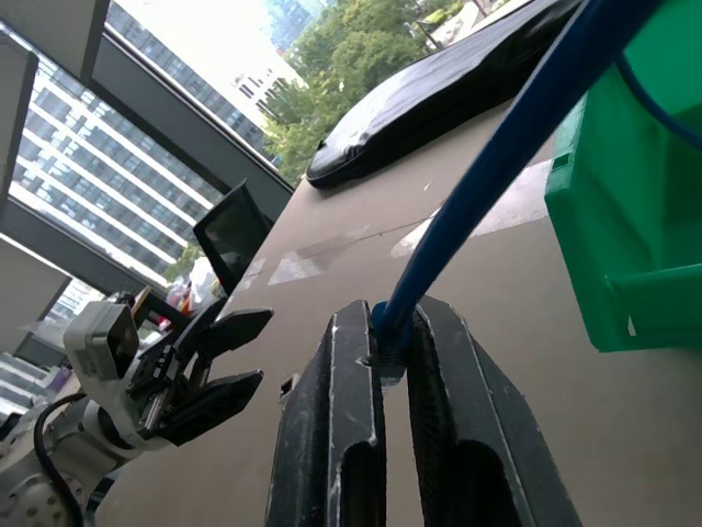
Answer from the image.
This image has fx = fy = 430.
Question: Guess how far the spot at pixel 344,396 is from the lens.
Answer: 6.4 centimeters.

Question: Guess how far the spot at pixel 566,224 is from the lens.
Answer: 14.9 centimeters.

Question: Guess how far the spot at pixel 409,318 is from the lens.
Answer: 8.2 centimeters.

Question: Guess how far the spot at pixel 372,333 is from the lens.
Answer: 7.9 centimeters.

Question: Guess how far the spot at pixel 378,479 is from the lens.
Answer: 6.0 centimeters.

